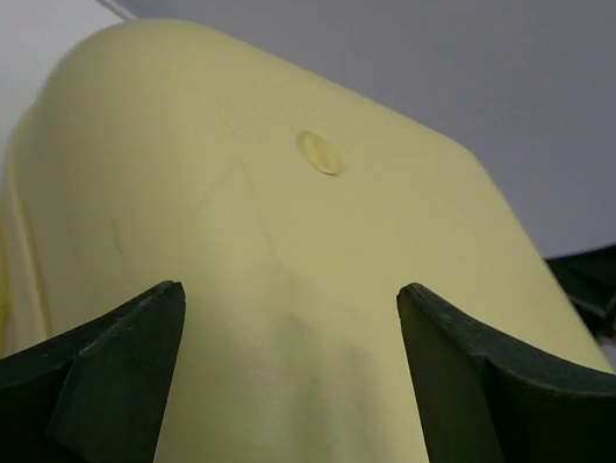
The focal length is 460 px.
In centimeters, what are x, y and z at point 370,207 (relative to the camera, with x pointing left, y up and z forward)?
(-3.4, 1.3, 24.6)

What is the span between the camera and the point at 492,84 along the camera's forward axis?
0.563 meters

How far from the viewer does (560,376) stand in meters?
0.074

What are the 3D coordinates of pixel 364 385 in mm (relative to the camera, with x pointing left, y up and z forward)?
(-22, -61, 177)

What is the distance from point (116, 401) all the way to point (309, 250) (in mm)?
111

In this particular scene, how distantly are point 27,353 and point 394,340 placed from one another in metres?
0.148

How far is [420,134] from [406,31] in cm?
24.6

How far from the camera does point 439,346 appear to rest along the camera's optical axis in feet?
0.372

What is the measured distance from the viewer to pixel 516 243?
1.149ft

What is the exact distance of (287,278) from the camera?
181mm

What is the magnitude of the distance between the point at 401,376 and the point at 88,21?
49.3cm

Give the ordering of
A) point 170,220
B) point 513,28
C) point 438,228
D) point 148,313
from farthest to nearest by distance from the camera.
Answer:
point 513,28
point 438,228
point 170,220
point 148,313

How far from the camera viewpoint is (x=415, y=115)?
0.611 metres

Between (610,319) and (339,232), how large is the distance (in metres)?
0.304

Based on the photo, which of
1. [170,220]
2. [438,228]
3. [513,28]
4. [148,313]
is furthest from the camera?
[513,28]

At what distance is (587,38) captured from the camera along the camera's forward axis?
50.7 cm

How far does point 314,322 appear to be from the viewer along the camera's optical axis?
17.8 cm

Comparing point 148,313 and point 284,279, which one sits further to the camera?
point 284,279

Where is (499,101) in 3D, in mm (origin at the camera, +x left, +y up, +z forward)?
(-243, 165, 578)

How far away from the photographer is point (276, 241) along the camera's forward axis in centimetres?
19.0

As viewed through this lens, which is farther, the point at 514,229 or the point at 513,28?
the point at 513,28

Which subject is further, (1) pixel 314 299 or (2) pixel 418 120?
(2) pixel 418 120

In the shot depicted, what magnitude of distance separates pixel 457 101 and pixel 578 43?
0.143 metres
